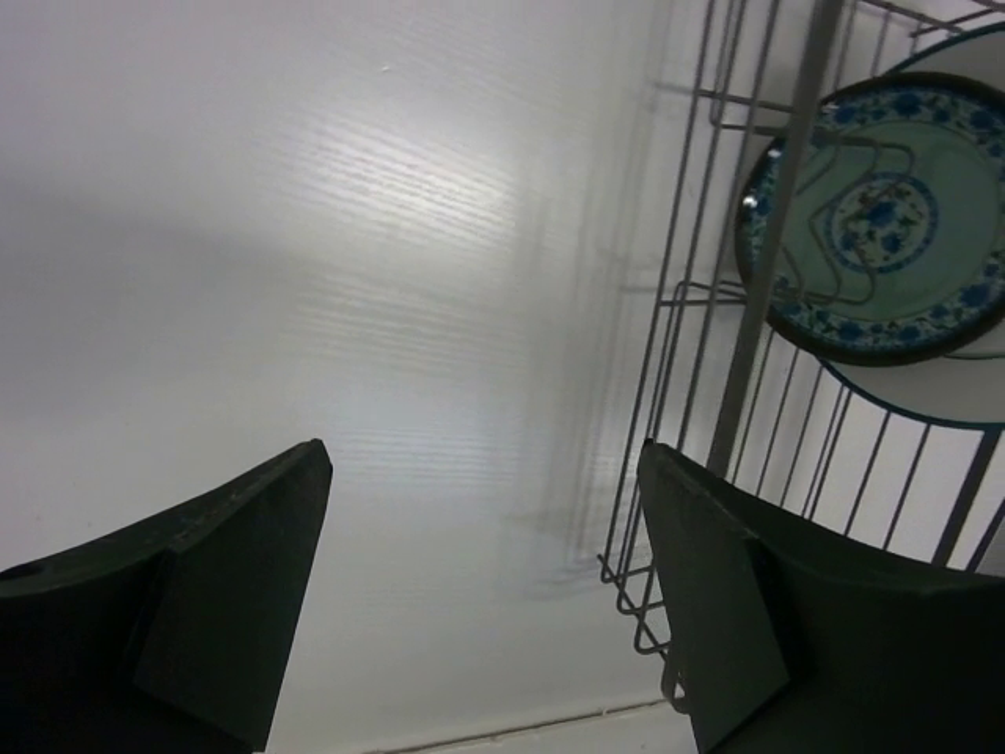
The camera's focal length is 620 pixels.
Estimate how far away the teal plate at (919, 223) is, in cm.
34.5
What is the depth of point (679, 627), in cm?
11.4
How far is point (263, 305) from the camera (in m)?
0.27
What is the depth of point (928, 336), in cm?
34.8
